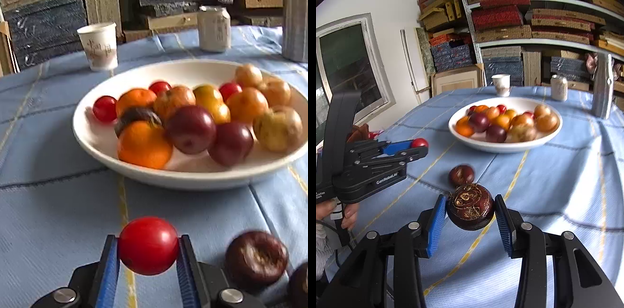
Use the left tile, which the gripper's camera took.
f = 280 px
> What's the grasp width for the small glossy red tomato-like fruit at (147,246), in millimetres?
~26mm
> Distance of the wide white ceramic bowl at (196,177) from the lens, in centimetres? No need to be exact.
~18cm
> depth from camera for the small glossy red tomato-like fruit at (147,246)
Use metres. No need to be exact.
~0.11m
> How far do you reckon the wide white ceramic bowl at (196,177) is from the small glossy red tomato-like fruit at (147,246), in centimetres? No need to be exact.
~9cm
